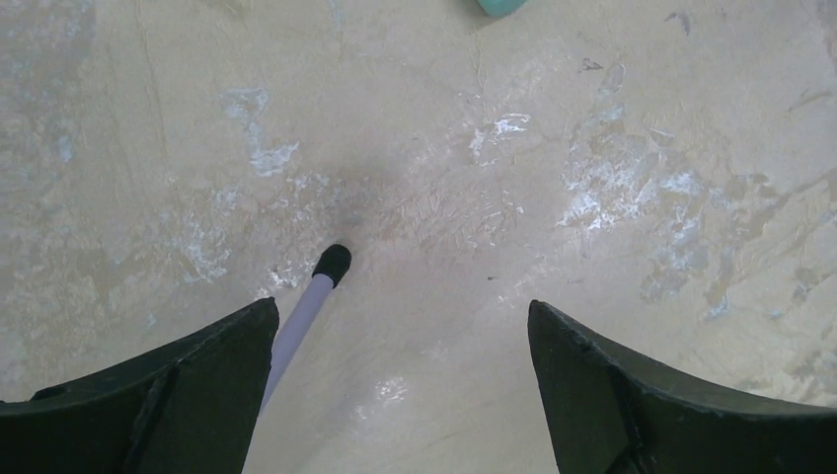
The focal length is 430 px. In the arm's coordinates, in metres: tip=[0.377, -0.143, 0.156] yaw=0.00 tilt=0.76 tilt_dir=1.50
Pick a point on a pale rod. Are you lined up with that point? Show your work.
Pale rod: at (300, 320)
Where the gripper would land if lowered vertically: (397, 258)
Error right in the image ≈ -0.054 m
Error up in the image ≈ -0.028 m
Image right, in the arm's axes = (cos(yaw), sin(yaw)) = (cos(0.00), sin(0.00)) = (1.000, 0.000)
Image up, in the arm's axes = (-sin(yaw), cos(yaw)) = (0.000, 1.000)
Move = error right × image right + error up × image up = -0.054 × (1.000, 0.000) + (-0.028) × (0.000, 1.000) = (-0.054, -0.028) m
New position = tip + move = (0.377, -0.143) + (-0.054, -0.028) = (0.323, -0.171) m
Distance to move = √((-0.054)² + (-0.028)²) = 0.061 m
Lined up (within 0.02 m)? 0.061 ≥ 0.02, so no
